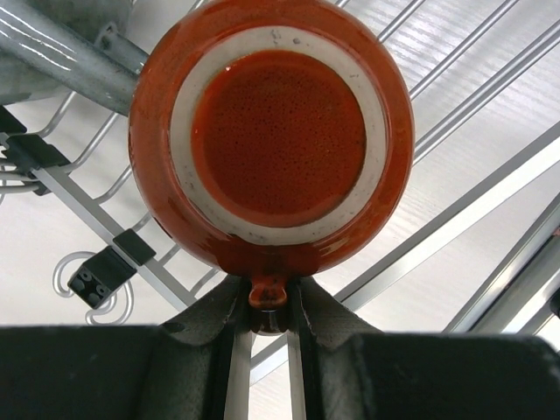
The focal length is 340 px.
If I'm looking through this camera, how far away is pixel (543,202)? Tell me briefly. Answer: The range from the camera to pixel (543,202) is 20.3 cm.
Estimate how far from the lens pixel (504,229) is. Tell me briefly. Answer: Along the camera's viewing axis, pixel (504,229) is 21.1 cm out.
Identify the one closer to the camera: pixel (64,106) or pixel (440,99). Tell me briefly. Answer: Of pixel (440,99) and pixel (64,106), the one nearer the lens is pixel (440,99).
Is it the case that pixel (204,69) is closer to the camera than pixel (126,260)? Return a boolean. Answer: true
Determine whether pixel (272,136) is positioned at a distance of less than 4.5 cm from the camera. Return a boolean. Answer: false
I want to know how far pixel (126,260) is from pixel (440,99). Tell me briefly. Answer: The 3D distance between pixel (126,260) and pixel (440,99) comes to 19.0 cm.
